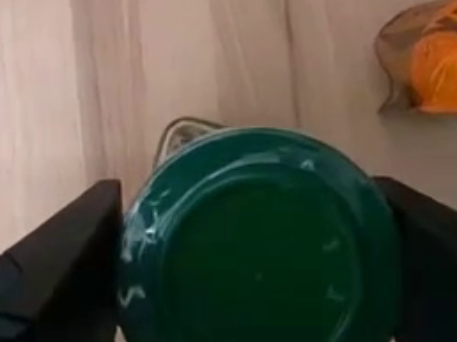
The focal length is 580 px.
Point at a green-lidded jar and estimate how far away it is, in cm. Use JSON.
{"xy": [261, 259], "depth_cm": 7.9}
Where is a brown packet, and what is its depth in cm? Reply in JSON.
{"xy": [454, 45], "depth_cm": 13.0}
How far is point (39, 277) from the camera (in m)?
0.067
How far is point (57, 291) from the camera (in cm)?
6.4
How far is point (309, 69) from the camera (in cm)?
19.4
